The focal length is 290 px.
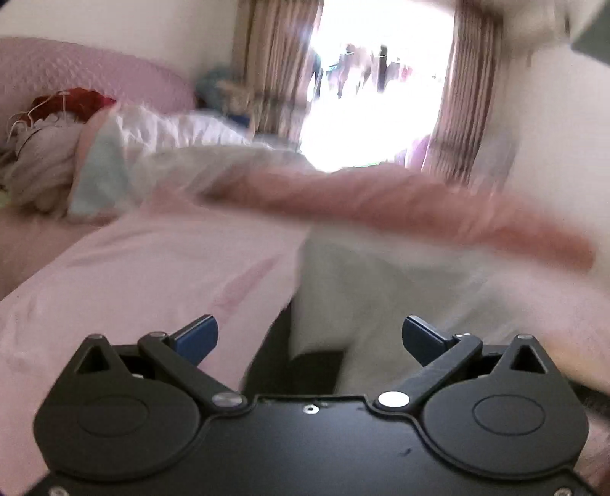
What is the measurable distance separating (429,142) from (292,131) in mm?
1273

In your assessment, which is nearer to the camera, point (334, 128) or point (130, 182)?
point (130, 182)

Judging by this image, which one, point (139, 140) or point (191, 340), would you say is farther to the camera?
point (139, 140)

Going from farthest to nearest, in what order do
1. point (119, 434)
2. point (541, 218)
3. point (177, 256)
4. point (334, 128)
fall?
point (334, 128)
point (541, 218)
point (177, 256)
point (119, 434)

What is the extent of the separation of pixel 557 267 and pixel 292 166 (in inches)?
35.01

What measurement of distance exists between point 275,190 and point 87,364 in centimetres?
65.8

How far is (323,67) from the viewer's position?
8.686ft

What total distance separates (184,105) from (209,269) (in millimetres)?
1590

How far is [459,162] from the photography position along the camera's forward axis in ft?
7.845

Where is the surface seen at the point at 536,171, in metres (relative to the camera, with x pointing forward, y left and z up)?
(1.675, -1.778, 0.619)

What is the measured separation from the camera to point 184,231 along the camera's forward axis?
1.442 ft

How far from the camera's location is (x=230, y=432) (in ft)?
0.159

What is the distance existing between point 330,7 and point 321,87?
0.959 metres

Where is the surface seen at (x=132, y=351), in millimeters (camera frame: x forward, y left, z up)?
(80, 64, -36)

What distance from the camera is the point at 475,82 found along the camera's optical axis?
2.064m

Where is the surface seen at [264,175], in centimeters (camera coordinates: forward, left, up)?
(69.9, 12.6, 18.8)

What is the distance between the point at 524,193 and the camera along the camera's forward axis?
1851mm

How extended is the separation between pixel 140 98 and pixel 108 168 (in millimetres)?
881

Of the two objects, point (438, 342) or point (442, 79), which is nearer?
point (438, 342)

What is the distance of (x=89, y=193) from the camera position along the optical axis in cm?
46.1

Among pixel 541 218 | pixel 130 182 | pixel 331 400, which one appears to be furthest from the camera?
pixel 541 218

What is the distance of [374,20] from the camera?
2165 millimetres

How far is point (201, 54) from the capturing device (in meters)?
1.801
